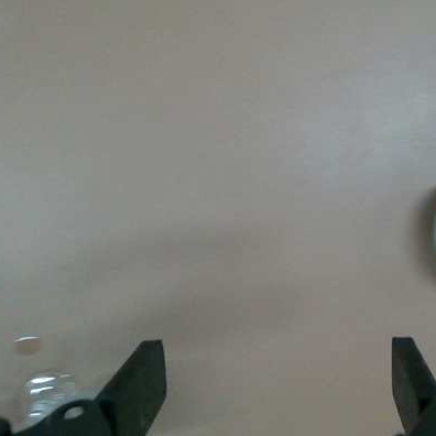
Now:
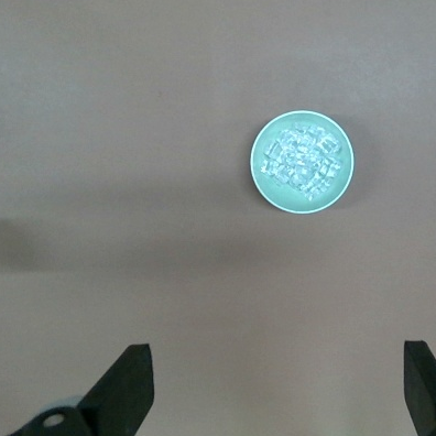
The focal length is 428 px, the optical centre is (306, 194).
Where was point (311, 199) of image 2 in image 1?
out of view
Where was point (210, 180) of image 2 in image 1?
[375, 272]
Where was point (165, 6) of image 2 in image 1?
[294, 79]
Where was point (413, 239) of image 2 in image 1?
out of view
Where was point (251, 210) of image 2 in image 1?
[428, 299]
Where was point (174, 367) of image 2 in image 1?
out of view
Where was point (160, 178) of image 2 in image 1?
[314, 283]
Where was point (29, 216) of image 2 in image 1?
hidden
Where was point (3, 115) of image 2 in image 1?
[115, 241]
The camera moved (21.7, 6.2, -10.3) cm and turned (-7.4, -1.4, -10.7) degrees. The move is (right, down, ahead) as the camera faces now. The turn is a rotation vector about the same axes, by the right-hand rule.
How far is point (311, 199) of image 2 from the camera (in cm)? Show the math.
Same point in image 1: out of view, so can't triangulate
Depth ≈ 58.6 cm
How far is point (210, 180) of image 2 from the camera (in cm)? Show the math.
Same point in image 1: (375, 272)
Lens distortion: small
With the camera's turn undone = (375, 272) rotated by (7.4, 1.4, 10.7) degrees = (374, 229)
Parallax in x = 374 - 210 = 164 px
Pixels from centre = 374 - 306 = 68 px
Depth = (focal length × move right - pixels from centre × move ahead) / parallax = (428 × 21.7 - 68 × (-10.3)) / 164 = (9287.6 - (-700.4)) / 164 = 9988 / 164 = 60.9 cm
